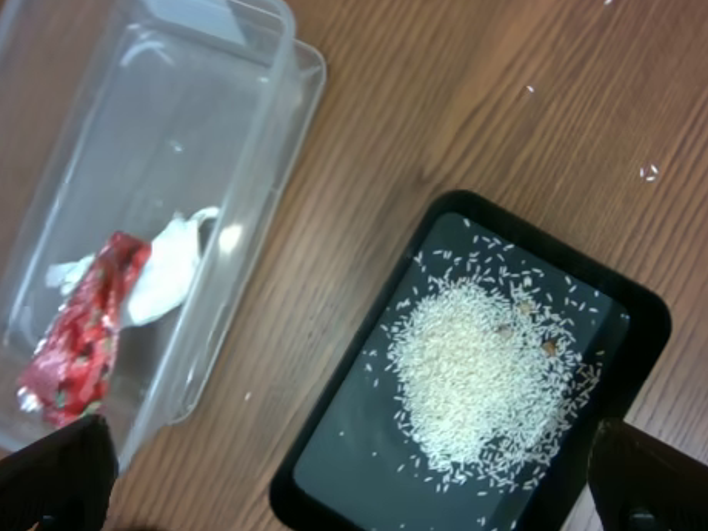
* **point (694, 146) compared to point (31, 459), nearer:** point (31, 459)
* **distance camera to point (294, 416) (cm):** 39.3
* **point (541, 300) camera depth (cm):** 38.1
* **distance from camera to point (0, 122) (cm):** 33.8
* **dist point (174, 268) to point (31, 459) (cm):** 30.8
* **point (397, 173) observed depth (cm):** 39.5
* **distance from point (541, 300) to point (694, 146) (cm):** 16.7
